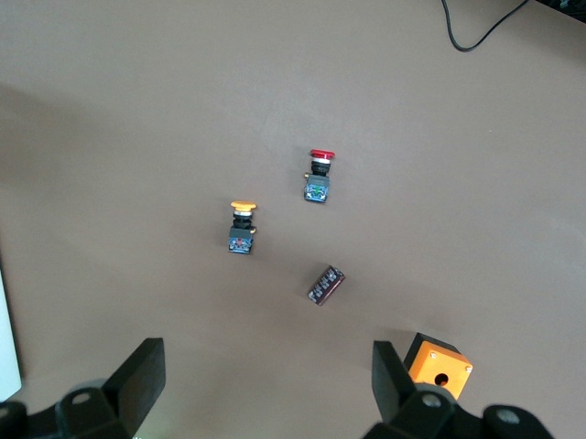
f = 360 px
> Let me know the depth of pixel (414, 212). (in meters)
Approx. 0.57 meters
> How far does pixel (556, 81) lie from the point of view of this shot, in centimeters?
Approx. 54 centimeters
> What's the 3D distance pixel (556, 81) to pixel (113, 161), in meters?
Approx. 0.71 meters
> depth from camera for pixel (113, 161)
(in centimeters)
Approx. 57 centimeters
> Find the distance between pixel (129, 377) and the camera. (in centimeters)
Approx. 12 centimeters
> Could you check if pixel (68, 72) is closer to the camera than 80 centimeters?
Yes
